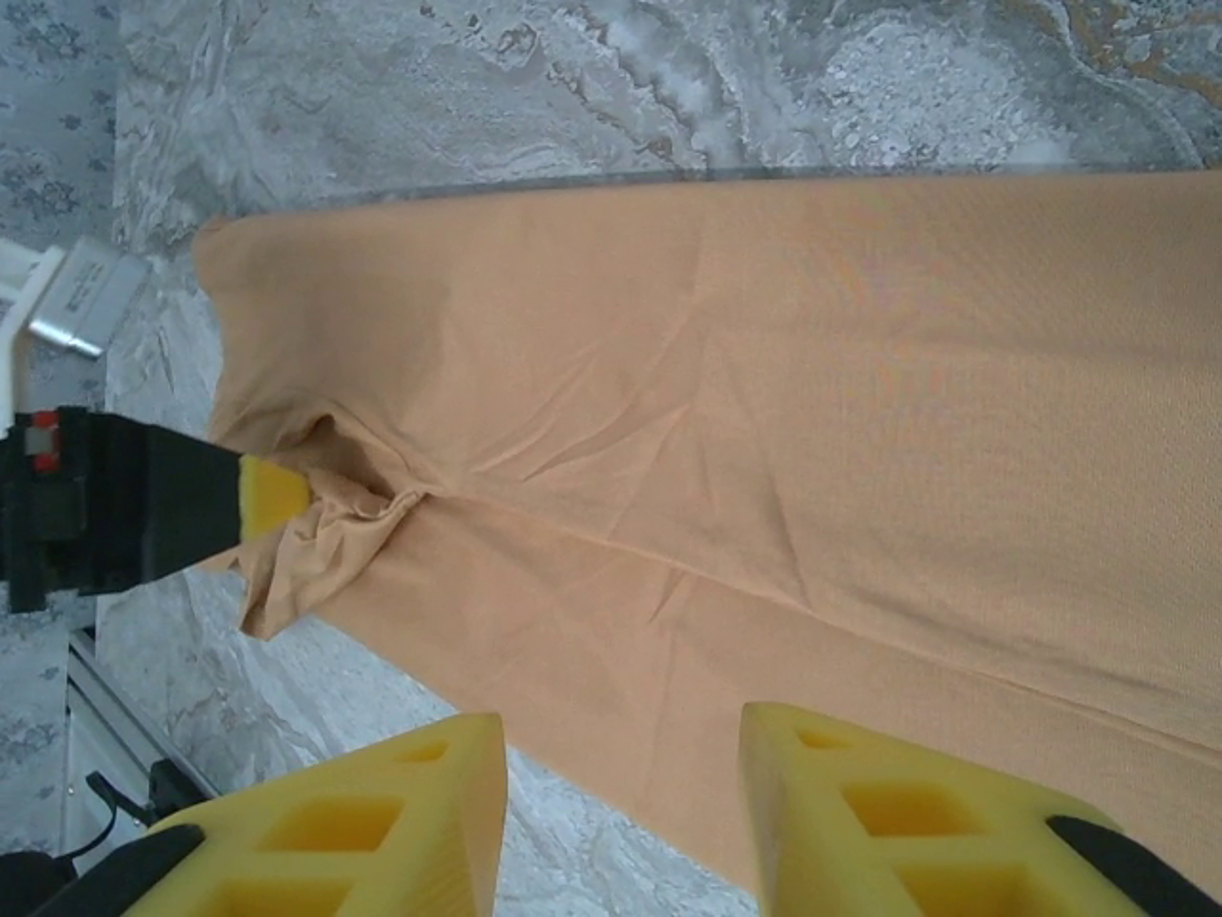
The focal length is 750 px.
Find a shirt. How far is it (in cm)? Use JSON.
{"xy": [764, 438], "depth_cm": 22.3}
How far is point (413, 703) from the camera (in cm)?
33.7
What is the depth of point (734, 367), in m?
0.229
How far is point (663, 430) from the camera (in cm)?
24.6
